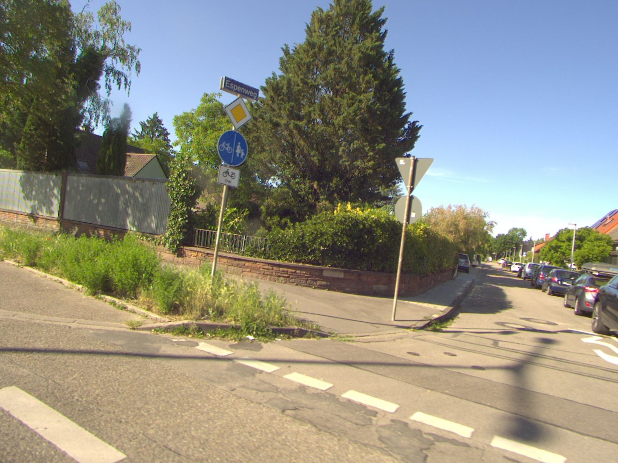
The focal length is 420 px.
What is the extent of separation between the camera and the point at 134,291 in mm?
6856

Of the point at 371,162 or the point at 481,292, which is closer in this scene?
the point at 481,292

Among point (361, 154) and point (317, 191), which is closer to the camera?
point (361, 154)

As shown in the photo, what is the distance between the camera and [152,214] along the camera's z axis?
40.3ft

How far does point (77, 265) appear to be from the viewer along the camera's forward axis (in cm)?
705

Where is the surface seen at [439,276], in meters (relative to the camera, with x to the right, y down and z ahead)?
(5.52, 1.83, 17.80)

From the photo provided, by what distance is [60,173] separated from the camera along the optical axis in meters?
16.9

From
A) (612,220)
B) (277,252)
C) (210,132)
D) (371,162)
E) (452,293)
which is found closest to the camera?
(277,252)

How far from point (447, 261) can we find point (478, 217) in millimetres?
21913

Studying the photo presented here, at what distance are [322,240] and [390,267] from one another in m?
2.17

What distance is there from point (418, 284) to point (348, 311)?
4.74 metres

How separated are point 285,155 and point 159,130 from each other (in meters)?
60.5

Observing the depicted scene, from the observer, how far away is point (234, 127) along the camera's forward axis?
7197 millimetres

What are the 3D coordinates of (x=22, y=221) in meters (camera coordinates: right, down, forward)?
(-11.15, -0.39, 16.15)

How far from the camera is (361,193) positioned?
26971mm

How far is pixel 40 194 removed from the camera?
15638 mm

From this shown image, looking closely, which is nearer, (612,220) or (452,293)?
(452,293)

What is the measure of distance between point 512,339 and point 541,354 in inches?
51.4

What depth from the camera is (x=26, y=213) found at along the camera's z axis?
52.7 feet

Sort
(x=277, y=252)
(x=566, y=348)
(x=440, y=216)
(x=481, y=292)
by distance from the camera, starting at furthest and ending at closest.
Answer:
(x=440, y=216)
(x=481, y=292)
(x=277, y=252)
(x=566, y=348)

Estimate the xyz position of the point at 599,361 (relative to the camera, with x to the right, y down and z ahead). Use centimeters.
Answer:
(506, 218, 736)

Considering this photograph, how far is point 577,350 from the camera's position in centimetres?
821

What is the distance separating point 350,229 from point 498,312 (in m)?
5.80
